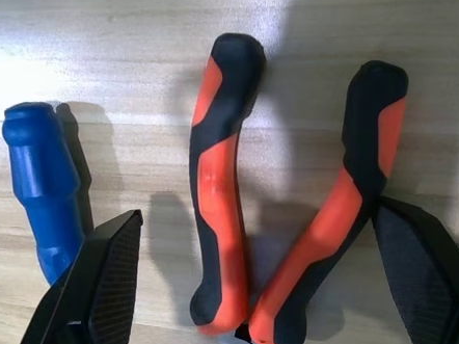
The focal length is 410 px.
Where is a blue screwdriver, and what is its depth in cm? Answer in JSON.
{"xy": [44, 172], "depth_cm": 13.4}
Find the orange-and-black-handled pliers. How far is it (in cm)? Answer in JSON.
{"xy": [235, 68], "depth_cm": 11.3}
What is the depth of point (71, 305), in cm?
8.3
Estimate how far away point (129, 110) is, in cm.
13.7
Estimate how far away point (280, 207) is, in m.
0.136
